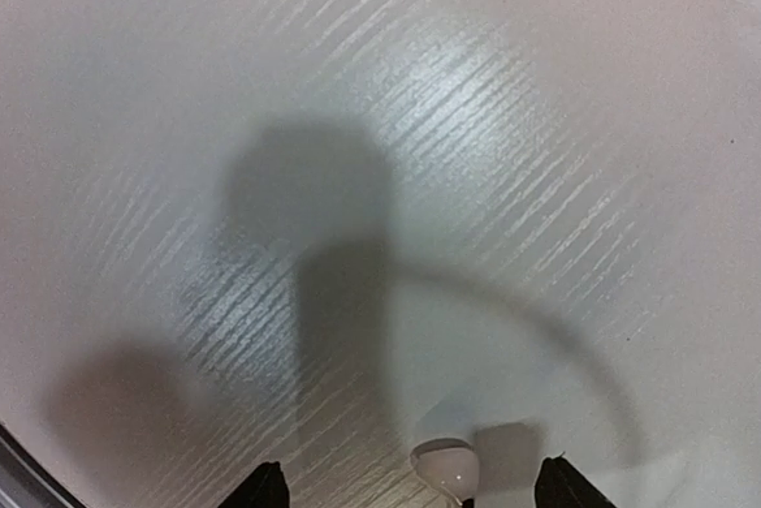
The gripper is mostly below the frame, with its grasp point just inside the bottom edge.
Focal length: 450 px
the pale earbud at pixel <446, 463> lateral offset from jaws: Right by 0.9 centimetres
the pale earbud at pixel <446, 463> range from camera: 10.6 centimetres
